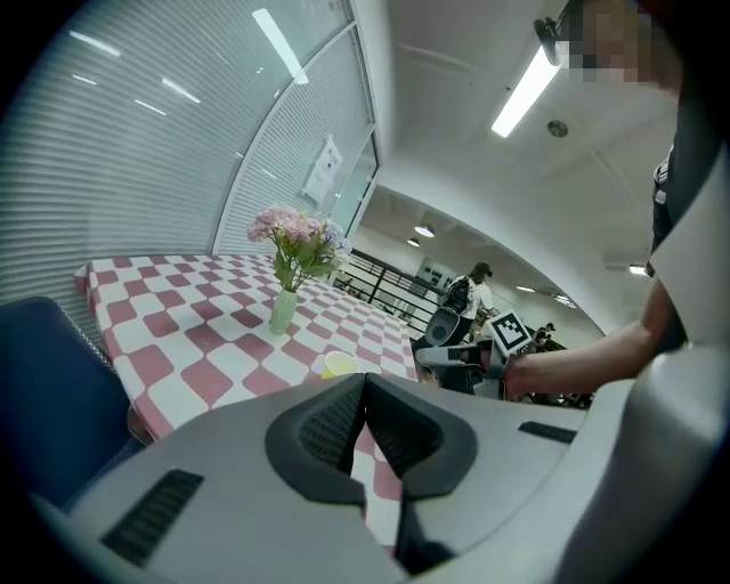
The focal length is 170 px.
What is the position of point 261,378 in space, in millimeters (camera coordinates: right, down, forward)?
(-209, 174, 289)

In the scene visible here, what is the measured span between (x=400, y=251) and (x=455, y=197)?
6.970 feet

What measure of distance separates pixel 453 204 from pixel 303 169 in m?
2.482

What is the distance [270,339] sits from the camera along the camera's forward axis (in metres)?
0.408

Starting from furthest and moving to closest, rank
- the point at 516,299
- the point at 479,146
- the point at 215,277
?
1. the point at 516,299
2. the point at 479,146
3. the point at 215,277

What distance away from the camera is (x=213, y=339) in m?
0.303

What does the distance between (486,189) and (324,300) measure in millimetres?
3272

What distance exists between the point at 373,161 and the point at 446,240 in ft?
9.135

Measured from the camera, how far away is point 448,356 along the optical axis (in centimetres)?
25.6

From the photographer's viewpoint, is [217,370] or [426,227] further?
[426,227]

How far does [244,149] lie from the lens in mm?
568

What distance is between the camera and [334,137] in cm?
110.4

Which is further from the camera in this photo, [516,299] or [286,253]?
[516,299]

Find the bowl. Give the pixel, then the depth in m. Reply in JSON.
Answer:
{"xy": [340, 363], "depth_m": 0.341}

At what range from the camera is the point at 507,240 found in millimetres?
2433

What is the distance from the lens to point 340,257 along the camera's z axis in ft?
1.333

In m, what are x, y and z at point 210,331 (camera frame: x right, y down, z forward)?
(-0.365, 0.095, 0.314)

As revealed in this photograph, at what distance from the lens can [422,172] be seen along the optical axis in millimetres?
2516
